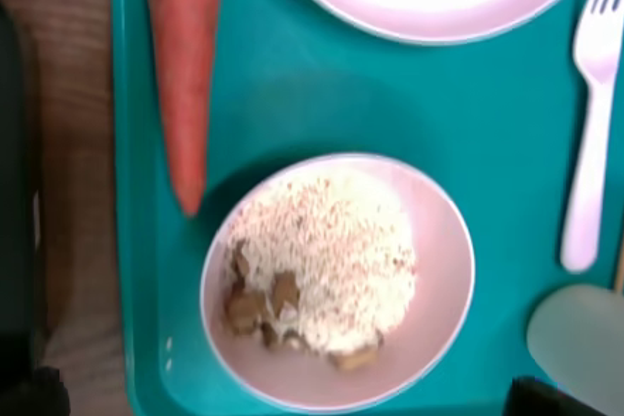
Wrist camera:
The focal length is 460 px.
Query: Swinging the camera to the left, is the orange carrot located at (184,72) lost from view earlier or later than the middle of the current shot?
a: earlier
b: later
Result: b
Query: Which side edge, left or right, could the orange carrot located at (184,72) reach only after the longer sideways trip?
a: right
b: left
Result: a
